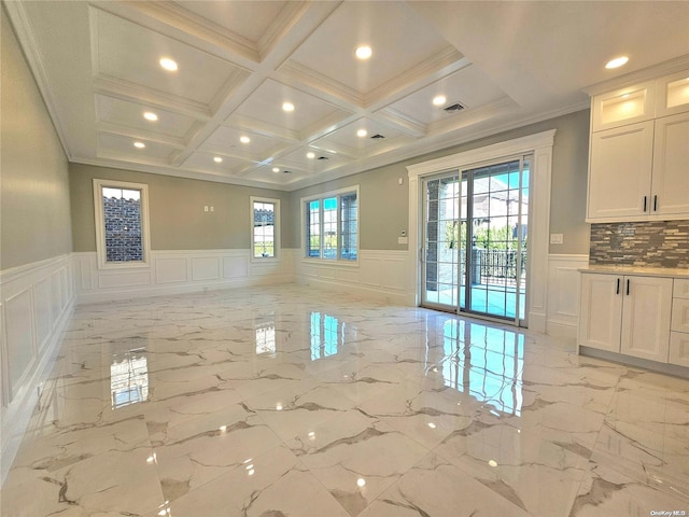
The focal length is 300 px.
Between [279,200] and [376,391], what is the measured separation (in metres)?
6.88

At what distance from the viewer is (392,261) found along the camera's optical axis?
5.70m

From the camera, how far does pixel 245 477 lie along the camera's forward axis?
1.46m

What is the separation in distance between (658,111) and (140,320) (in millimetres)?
6432

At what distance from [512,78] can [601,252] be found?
2048mm

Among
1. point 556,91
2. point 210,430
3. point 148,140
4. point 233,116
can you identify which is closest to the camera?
point 210,430

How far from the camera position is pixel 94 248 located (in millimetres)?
5777

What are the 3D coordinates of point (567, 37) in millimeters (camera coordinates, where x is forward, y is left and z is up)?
(2268, -1681, 1665)

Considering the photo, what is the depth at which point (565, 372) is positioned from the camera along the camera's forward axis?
2639mm

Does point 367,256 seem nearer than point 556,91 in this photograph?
No

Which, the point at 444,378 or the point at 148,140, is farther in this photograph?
the point at 148,140

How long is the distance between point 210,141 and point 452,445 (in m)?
5.27

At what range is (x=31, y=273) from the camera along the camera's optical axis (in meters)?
2.44

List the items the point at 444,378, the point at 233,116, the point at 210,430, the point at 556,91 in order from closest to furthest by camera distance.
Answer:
1. the point at 210,430
2. the point at 444,378
3. the point at 556,91
4. the point at 233,116

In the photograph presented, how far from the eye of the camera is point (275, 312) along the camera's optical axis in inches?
192

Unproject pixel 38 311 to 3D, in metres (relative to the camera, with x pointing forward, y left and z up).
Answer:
(2.62, 2.66, -0.46)

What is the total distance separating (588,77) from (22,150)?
4.83 metres

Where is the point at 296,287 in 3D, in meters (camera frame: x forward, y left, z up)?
(7.73, 1.23, -0.73)

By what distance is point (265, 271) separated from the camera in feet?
26.7

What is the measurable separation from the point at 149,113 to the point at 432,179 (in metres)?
4.24

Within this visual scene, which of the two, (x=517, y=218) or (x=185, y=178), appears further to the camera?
(x=185, y=178)

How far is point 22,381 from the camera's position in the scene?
2.08 metres

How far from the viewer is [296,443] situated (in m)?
1.71
